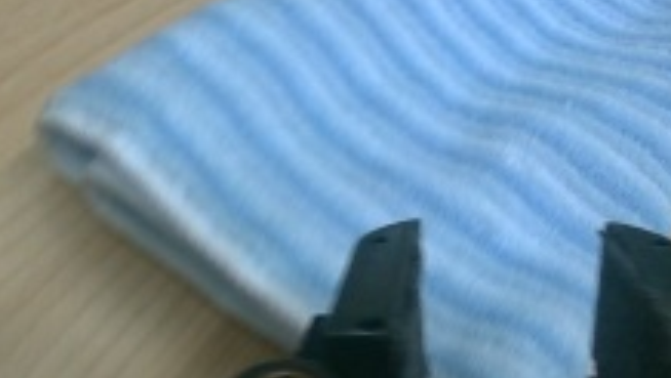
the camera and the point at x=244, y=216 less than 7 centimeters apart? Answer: No
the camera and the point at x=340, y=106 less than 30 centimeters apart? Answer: Yes
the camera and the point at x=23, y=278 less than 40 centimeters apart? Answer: Yes
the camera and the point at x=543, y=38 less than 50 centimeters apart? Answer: Yes
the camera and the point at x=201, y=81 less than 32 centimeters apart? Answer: Yes
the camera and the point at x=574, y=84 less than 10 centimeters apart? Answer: No
